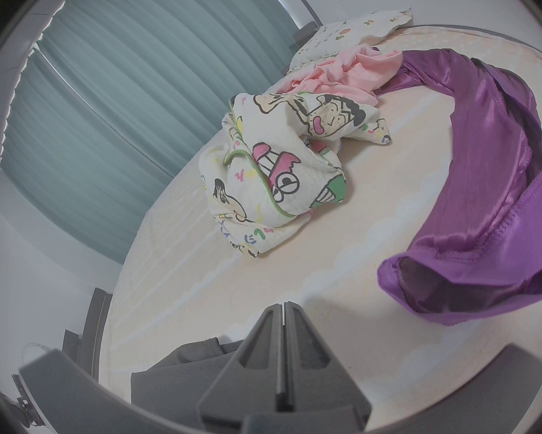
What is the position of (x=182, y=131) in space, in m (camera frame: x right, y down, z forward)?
(-0.756, -0.728, 1.220)

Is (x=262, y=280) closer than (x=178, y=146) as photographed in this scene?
Yes

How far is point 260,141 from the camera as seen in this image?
104 millimetres

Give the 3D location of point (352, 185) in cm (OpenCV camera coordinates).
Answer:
(7.2, -2.8, 13.4)

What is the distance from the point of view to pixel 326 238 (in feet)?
0.405

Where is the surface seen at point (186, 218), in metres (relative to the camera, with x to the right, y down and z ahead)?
(-0.199, 0.002, 0.363)

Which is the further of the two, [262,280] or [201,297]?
[201,297]

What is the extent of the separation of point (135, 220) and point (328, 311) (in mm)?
2116

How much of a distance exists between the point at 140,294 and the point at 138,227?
1.749 metres

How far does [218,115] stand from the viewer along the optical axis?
4.046ft

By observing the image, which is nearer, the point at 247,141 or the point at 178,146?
the point at 247,141

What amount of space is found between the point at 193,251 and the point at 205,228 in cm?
4.2

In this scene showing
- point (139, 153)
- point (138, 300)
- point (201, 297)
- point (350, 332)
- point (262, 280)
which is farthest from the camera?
point (139, 153)

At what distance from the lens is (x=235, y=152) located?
12.8cm

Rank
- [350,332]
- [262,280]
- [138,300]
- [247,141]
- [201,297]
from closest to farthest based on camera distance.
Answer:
[350,332] < [247,141] < [262,280] < [201,297] < [138,300]

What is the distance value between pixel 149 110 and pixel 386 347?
5.614 ft

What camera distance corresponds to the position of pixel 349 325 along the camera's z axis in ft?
0.265

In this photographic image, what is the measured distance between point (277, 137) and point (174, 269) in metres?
0.278

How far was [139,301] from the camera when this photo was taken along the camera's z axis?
0.305m

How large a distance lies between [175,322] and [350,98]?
0.351m

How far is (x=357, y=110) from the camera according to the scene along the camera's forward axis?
0.378 ft

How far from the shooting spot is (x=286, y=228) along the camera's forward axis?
0.444 ft

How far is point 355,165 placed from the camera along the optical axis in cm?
14.4
